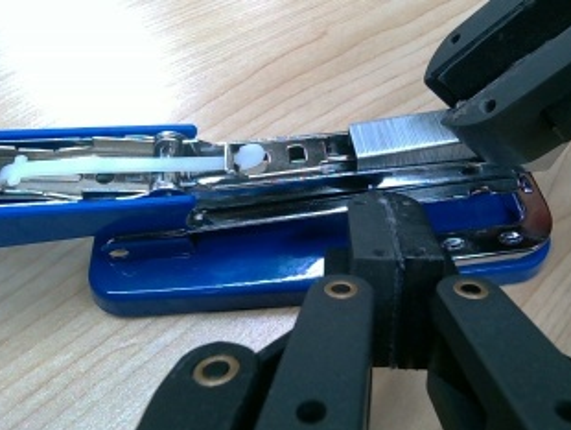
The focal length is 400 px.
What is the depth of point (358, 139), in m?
0.103
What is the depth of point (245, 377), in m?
0.042
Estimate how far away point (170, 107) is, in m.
0.152
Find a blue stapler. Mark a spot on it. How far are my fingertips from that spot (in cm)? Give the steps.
Where the fingertips would meet: at (376, 228), depth ≈ 11.2 cm
Blue stapler: at (212, 218), depth ≈ 10.1 cm
Forward = object depth − fingertip depth = 10.1 − 11.2 = -1.1 cm
Right of the fingertips ≈ -4.2 cm
Down from the fingertips ≈ -0.3 cm
Distance = √(forward² + right² + down²) = √((-1.1)² + (-4.2)² + (-0.3)²) = 4.4 cm
